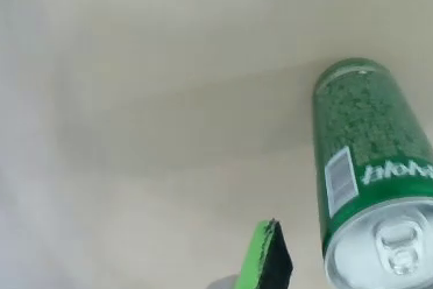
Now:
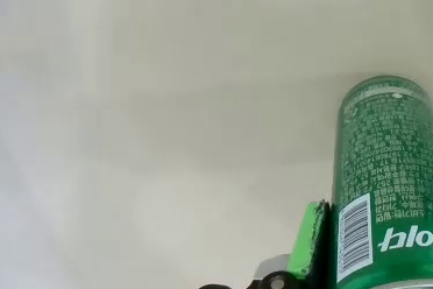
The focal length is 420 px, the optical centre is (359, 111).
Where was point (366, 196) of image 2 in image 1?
[345, 149]
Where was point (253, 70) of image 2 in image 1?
[231, 67]
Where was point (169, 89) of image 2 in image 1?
[156, 93]
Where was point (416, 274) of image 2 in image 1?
[395, 194]
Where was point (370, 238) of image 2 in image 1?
[354, 177]
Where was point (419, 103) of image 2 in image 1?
[383, 77]
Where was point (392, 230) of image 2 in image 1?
[371, 167]
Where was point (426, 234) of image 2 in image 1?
[400, 167]
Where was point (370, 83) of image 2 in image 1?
[337, 66]
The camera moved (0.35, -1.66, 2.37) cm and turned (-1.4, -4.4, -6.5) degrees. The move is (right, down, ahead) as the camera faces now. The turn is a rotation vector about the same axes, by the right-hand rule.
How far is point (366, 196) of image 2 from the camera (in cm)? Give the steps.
Match in image 1: (345, 149)
Lens distortion: small
Corrected for the turn = (345, 149) rotated by (1.4, 4.4, 6.5) degrees = (374, 139)
Parallax in y = 139 - 196 = -57 px
Pixels from centre = 139 - 111 = 28 px
Depth = (focal length * move down - pixels from centre * move ahead) / parallax = (420 * (-1.66) - 28 * 2.37) / (-57) = (-697.2 - 66.36) / (-57) = -763.56 / (-57) = 13.4 cm
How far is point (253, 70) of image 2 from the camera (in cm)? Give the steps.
Match in image 1: (231, 67)
Lens distortion: small
Corrected for the turn = (231, 67) rotated by (1.4, 4.4, 6.5) degrees = (271, 45)
Parallax in y = 45 - 70 = -25 px
Pixels from centre = 45 - 111 = -66 px
Depth = (focal length * move down - pixels from centre * move ahead) / parallax = (420 * (-1.66) - (-66) * 2.37) / (-25) = (-697.2 - (-156.42)) / (-25) = -540.78 / (-25) = 21.6 cm
